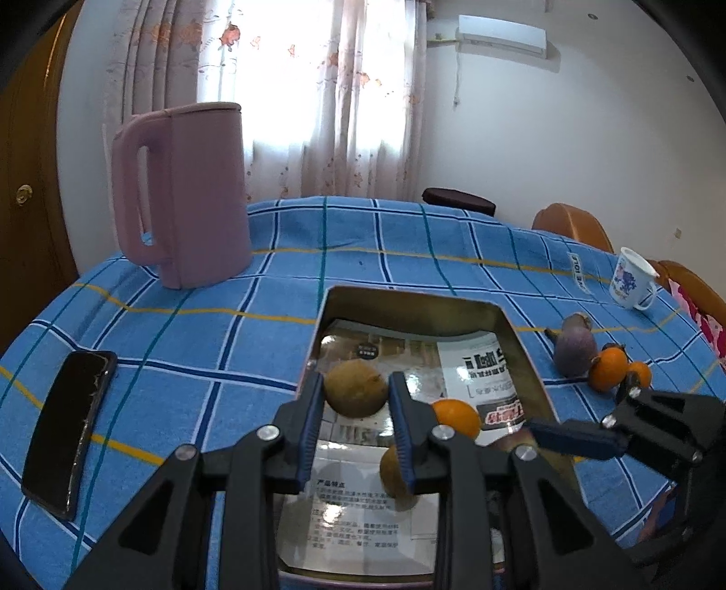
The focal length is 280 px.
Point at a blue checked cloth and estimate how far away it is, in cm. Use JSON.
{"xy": [210, 361], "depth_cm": 19.7}
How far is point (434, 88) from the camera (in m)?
1.87
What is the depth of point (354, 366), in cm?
11.3
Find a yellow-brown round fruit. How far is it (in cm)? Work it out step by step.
Pixel: (356, 390)
Edges: (336, 365), (372, 413)
Span in the image = √((372 - 336)² + (413 - 365)²) = 60 px
Physical span ≈ 2.5 cm
Distance = focal length × physical span / span in the image = 280 × 2.5 / 60 = 11.7 cm
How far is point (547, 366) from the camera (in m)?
0.22
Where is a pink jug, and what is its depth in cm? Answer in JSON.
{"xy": [200, 226], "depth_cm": 26.6}
